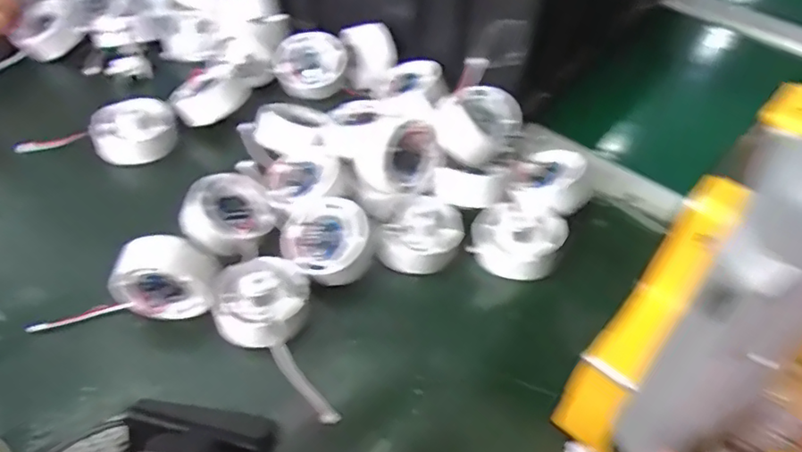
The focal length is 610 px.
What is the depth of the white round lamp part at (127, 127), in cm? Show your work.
Edges: (87, 131), (177, 131)
True size ≈ 7.6 cm
Size in pixels = 177 − 87 = 90 px
Distance = focal length × true size / size in pixels = 610 × 7.6 / 90 = 51.5 cm
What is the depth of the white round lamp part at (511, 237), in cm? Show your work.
Edges: (470, 235), (568, 235)
True size ≈ 6.8 cm
Size in pixels = 568 − 470 = 98 px
Distance = focal length × true size / size in pixels = 610 × 6.8 / 98 = 42.3 cm
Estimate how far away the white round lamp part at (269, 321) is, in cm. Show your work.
Edges: (282, 258), (322, 423)
True size ≈ 10.2 cm
Size in pixels = √((322 − 282)² + (423 − 258)²) = 170 px
Distance = focal length × true size / size in pixels = 610 × 10.2 / 170 = 36.6 cm
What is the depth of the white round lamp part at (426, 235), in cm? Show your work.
Edges: (377, 235), (465, 235)
True size ≈ 6.2 cm
Size in pixels = 465 − 377 = 88 px
Distance = focal length × true size / size in pixels = 610 × 6.2 / 88 = 43.0 cm
